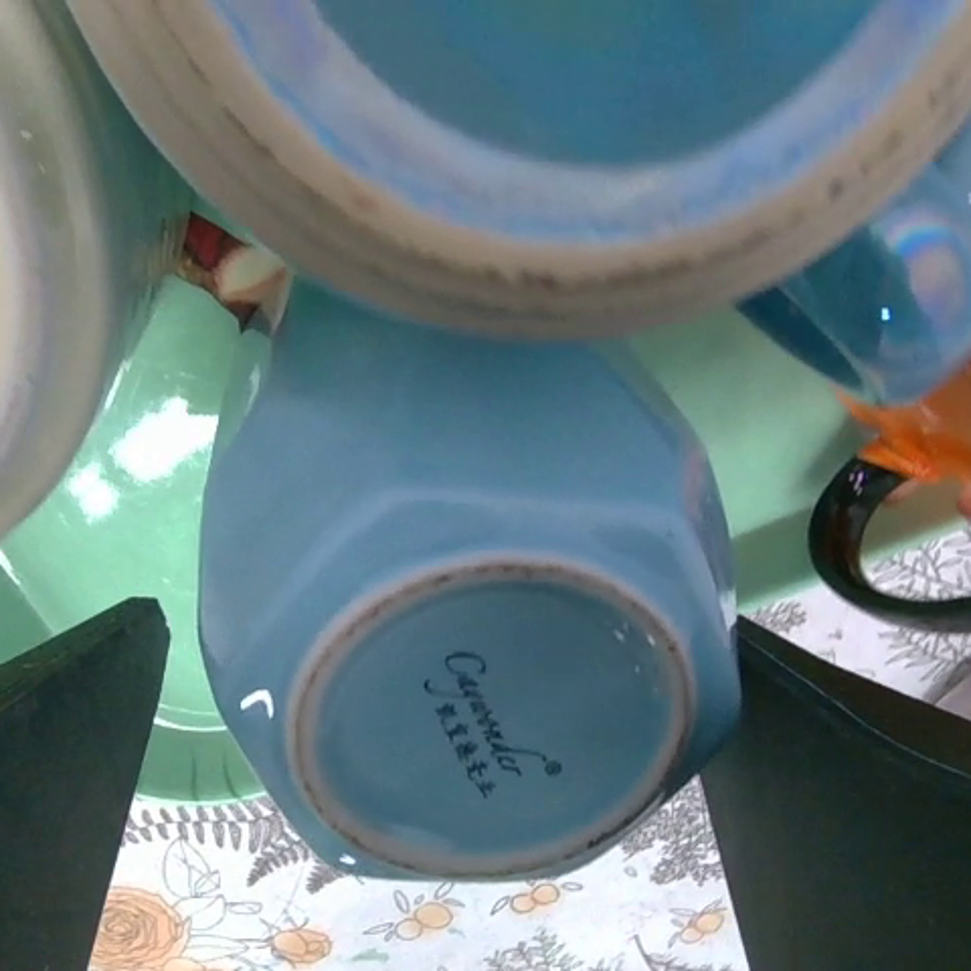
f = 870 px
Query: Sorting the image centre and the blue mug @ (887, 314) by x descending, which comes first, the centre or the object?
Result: The object.
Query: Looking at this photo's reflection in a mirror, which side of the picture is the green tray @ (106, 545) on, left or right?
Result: Right.
